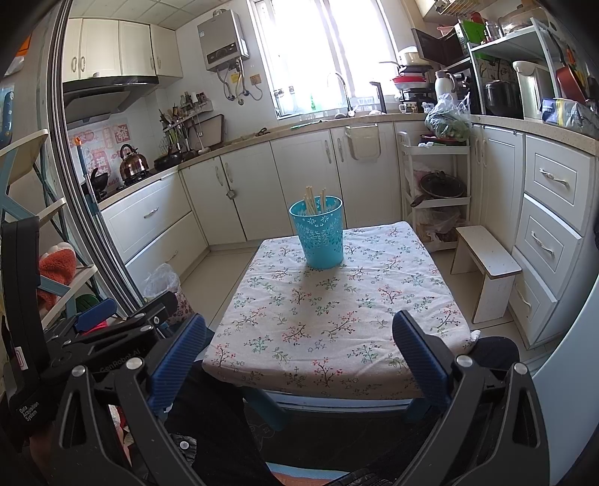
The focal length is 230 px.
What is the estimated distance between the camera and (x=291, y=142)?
1.241 m

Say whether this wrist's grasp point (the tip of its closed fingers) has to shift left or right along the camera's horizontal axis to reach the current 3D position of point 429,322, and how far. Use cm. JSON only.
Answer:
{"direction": "right", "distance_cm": 23.1}

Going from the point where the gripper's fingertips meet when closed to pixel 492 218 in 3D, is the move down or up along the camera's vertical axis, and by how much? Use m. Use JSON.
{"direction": "up", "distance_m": 0.182}

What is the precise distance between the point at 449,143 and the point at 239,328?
1139 mm

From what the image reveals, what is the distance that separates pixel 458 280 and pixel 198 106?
2248 mm

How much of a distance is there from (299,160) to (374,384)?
4.077 feet

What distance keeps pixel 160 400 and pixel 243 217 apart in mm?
1584

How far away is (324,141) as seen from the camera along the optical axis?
1.203m

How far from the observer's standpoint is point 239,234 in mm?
1662

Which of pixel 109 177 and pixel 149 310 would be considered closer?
pixel 149 310

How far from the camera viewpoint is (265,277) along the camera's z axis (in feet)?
1.994

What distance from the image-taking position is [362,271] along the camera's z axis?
0.545 meters

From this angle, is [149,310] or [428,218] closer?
[149,310]

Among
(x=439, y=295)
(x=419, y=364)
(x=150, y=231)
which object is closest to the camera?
(x=419, y=364)

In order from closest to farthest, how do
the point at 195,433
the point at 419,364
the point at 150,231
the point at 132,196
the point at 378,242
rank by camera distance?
the point at 419,364, the point at 195,433, the point at 378,242, the point at 132,196, the point at 150,231

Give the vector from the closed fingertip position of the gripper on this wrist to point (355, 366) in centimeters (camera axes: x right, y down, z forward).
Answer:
(8.6, 14.7, 19.7)

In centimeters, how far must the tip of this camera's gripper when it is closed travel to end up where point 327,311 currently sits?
34.3

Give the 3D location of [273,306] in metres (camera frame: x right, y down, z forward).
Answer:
(-0.062, 0.125, 0.505)

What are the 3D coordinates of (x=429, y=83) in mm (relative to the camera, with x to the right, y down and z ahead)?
(817, -1058, 998)

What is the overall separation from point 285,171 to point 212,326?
38.59 inches

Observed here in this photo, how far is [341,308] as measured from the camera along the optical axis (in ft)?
1.494

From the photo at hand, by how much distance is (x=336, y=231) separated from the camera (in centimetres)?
54.4

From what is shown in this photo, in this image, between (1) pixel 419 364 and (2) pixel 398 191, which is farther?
(2) pixel 398 191

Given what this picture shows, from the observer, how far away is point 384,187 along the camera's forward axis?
126.8 centimetres

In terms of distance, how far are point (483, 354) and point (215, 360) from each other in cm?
48.2

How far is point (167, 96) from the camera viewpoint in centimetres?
156.9

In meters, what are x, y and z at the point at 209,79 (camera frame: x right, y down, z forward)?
(-0.791, -1.486, 1.475)
